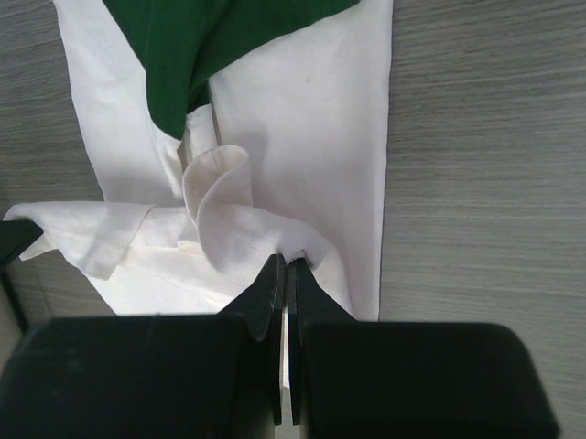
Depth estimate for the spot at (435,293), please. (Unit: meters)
0.226 meters
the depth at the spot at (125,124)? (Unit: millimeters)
270 millimeters
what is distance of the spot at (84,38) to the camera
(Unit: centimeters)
25.6 centimeters
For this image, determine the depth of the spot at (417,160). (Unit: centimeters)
20.1 centimeters
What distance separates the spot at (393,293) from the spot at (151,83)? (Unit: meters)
0.201 meters
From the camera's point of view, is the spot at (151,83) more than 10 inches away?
no
